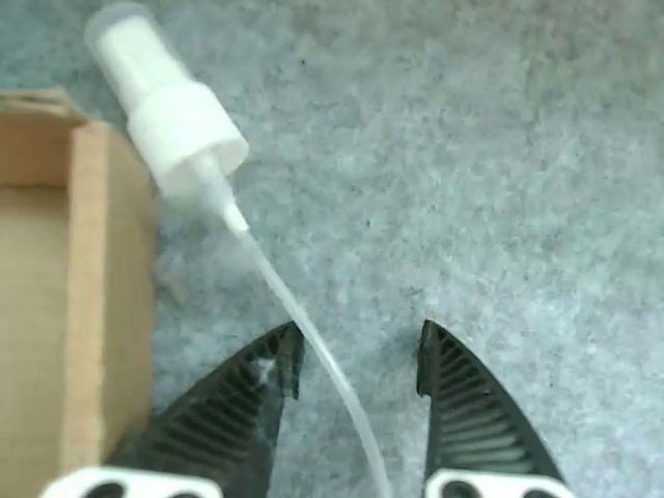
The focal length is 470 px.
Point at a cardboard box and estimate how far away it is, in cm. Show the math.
Pixel: (88, 310)
Opposite edges: (78, 112), (78, 467)
Size in the image = 467 - 112 = 355 px
Actual size ~ 5.9 cm
Depth = focal length * actual size / size in the image = 470 * 5.9 / 355 = 7.8 cm
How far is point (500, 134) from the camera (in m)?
0.139
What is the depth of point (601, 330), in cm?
13.6
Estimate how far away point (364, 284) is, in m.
0.128
